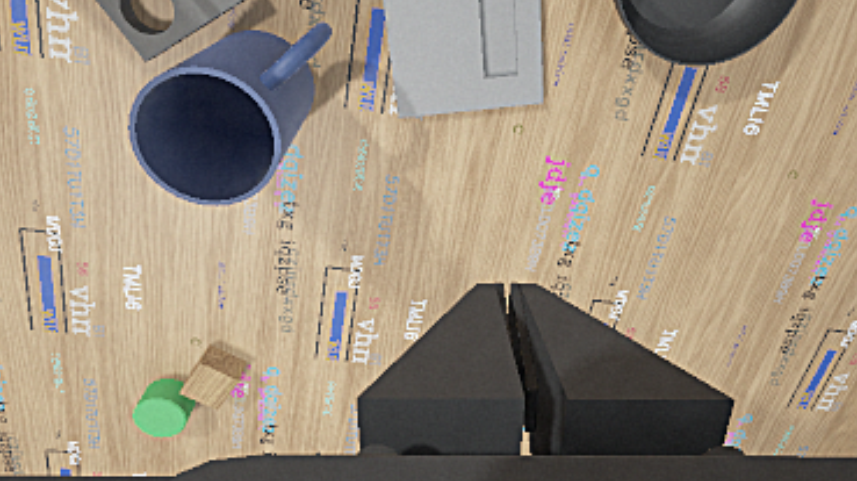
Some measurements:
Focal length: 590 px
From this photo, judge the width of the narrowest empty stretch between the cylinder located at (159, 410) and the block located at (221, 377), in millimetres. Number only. 10
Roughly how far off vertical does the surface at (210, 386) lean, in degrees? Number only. 90
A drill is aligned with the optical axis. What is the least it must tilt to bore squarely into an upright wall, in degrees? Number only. 61
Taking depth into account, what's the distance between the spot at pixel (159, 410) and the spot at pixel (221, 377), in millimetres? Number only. 58
